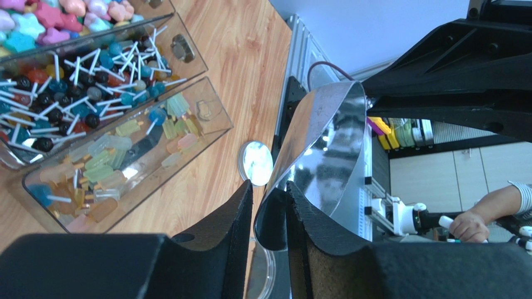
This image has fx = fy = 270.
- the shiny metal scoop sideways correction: 4 cm right
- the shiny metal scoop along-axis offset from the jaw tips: 3 cm
